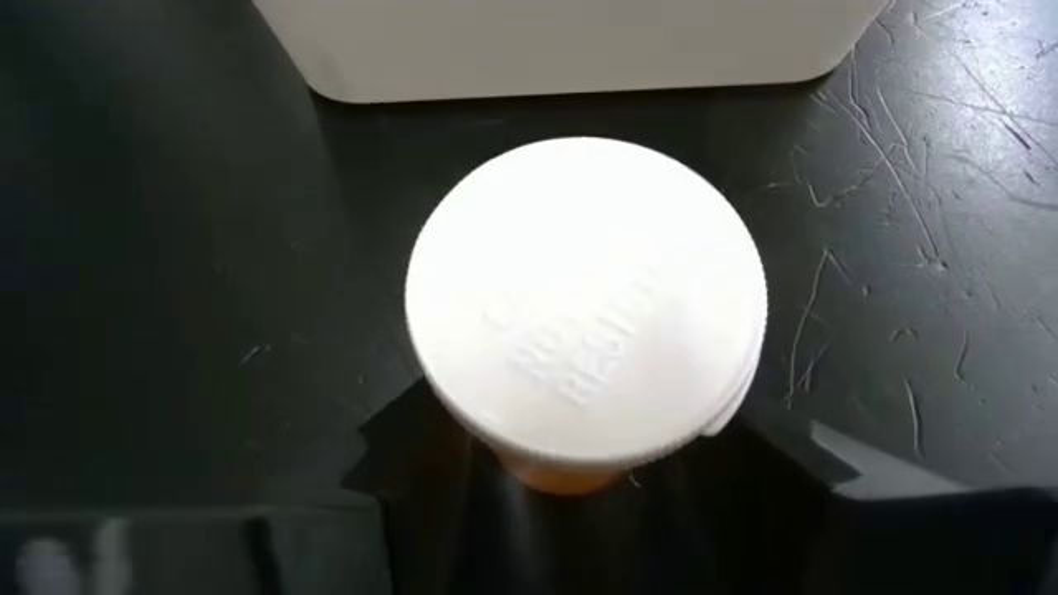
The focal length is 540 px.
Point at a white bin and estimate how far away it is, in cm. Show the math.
Location: (381, 50)
Edge pixels: (286, 51), (848, 51)
Apparent size = 848 - 286 = 562 px
Actual size ~ 15.7 cm
Depth = focal length * actual size / apparent size = 540 * 15.7 / 562 = 15.1 cm
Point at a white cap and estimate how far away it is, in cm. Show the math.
Location: (586, 291)
Edge pixels: (412, 258), (761, 345)
Apparent size = sqrt((761 - 412)**2 + (345 - 258)**2) = 360 px
Actual size ~ 4.6 cm
Depth = focal length * actual size / apparent size = 540 * 4.6 / 360 = 6.9 cm
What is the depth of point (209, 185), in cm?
15.8
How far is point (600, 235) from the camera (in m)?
0.071
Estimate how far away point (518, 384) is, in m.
0.064
